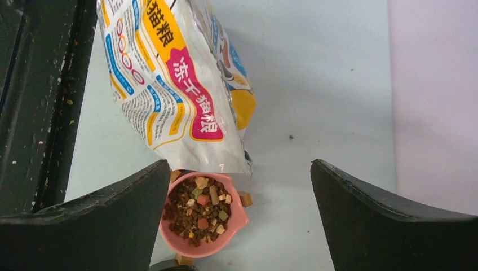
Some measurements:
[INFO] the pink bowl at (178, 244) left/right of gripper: left
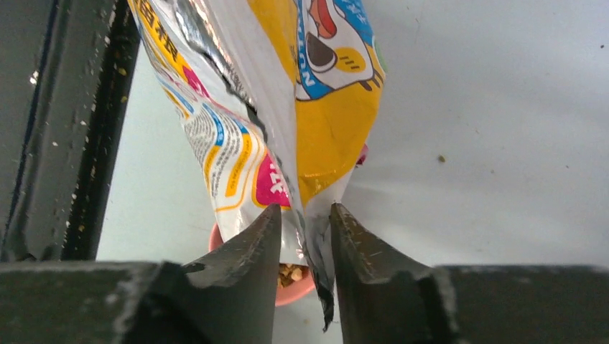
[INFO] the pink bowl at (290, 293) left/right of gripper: left
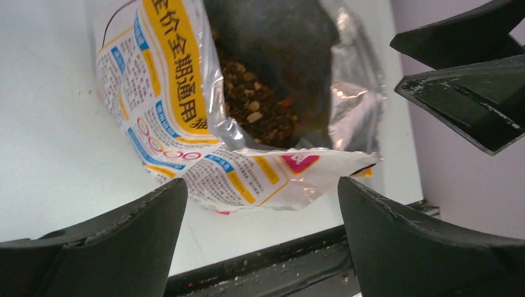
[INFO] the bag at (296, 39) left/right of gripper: right
